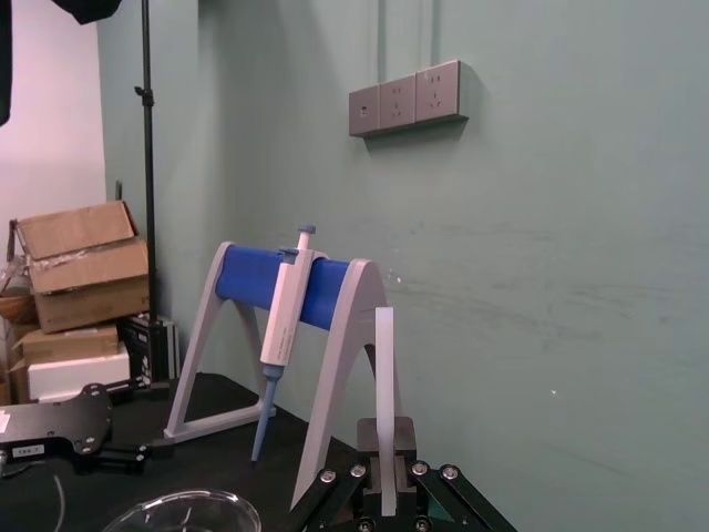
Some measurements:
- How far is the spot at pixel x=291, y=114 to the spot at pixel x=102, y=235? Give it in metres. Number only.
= 1.02
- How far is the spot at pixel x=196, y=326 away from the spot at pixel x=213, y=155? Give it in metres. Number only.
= 0.95
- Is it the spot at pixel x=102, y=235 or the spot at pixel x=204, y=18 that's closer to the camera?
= spot at pixel x=204, y=18
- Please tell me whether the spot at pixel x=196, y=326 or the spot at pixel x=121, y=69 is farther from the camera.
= spot at pixel x=121, y=69
